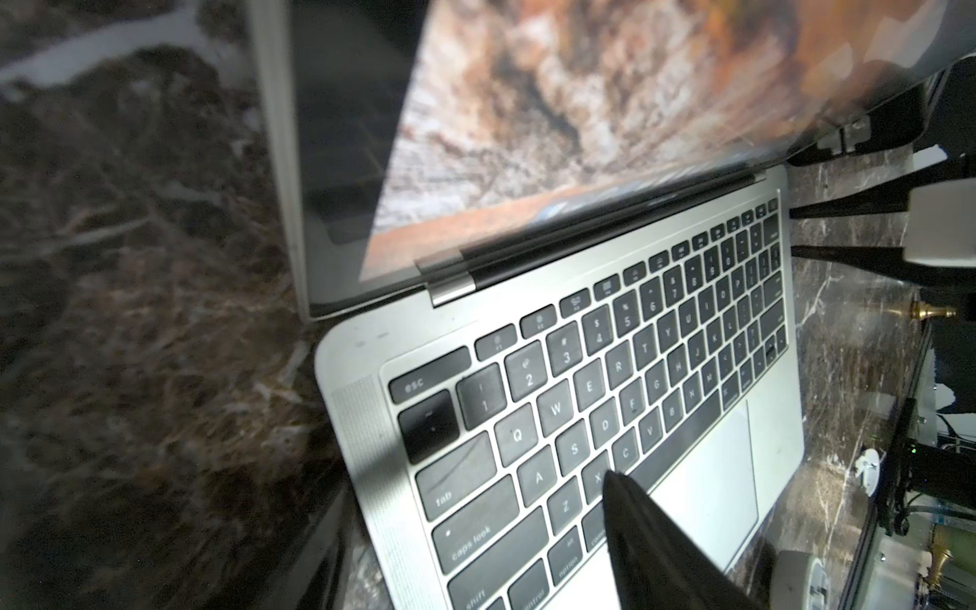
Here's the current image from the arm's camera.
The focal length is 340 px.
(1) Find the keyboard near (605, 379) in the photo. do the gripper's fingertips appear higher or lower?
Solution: Lower.
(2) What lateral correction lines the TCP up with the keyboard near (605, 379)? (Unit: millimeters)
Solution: Right 52 mm.
